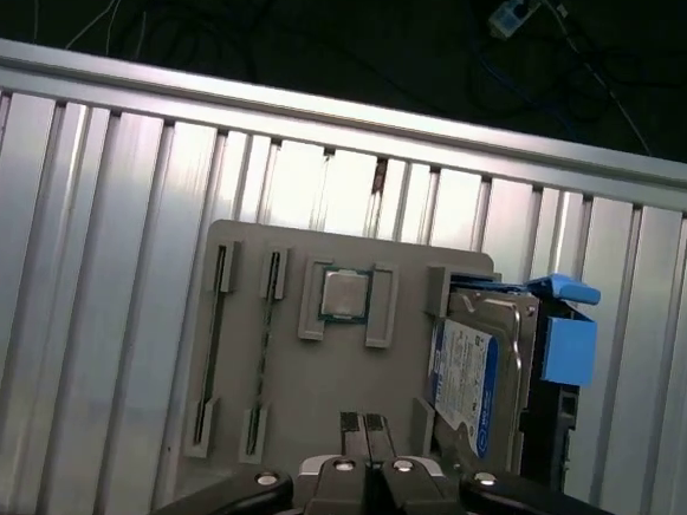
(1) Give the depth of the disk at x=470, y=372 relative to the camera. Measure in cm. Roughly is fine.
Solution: 25 centimeters, roughly.
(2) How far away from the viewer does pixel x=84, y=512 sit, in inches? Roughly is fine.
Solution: Somewhere near 13 inches.
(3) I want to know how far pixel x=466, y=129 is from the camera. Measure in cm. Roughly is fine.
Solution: The camera is 35 centimeters from pixel x=466, y=129.
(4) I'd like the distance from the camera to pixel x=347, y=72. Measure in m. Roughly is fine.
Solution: It's roughly 1.11 meters from the lens.
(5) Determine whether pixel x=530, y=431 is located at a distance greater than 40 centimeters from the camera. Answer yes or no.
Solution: No
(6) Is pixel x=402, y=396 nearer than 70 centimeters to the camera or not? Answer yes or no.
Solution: Yes
